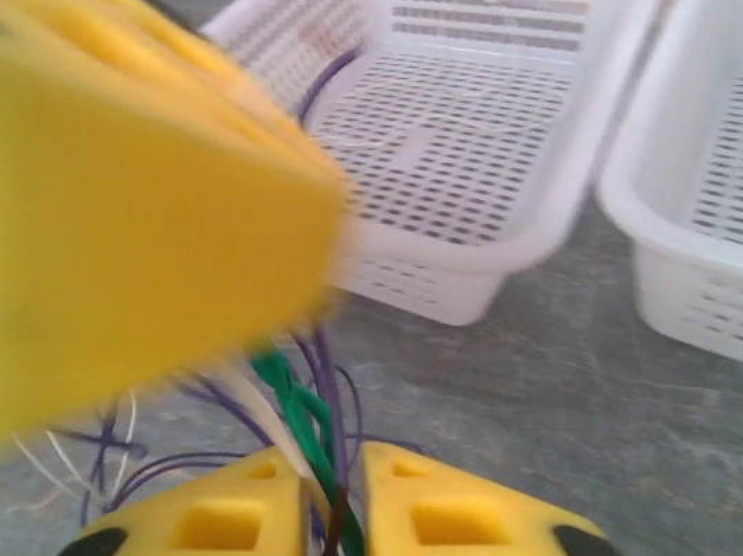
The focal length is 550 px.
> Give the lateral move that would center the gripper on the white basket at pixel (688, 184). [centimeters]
21.7 to the right
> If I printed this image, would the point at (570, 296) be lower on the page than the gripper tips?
no
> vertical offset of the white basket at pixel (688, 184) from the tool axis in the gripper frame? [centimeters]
2.9 down
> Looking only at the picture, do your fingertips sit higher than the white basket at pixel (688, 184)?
no
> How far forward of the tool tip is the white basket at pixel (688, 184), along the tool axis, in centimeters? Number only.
25.4
